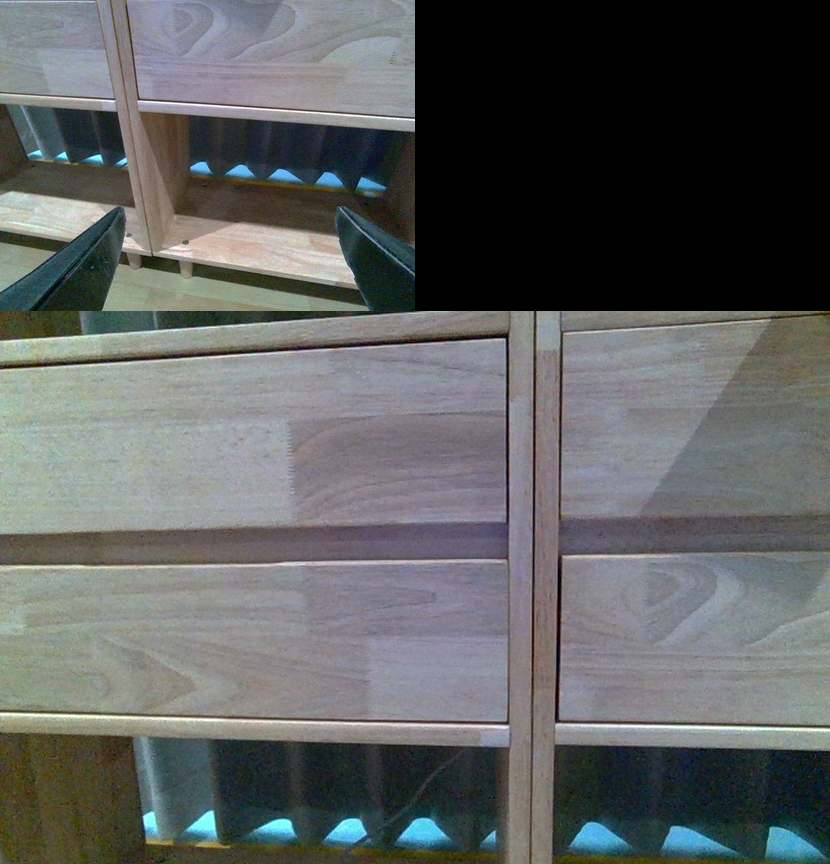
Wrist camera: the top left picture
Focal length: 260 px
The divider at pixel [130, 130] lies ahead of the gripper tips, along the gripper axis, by 0.309m.
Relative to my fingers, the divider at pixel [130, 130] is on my left.
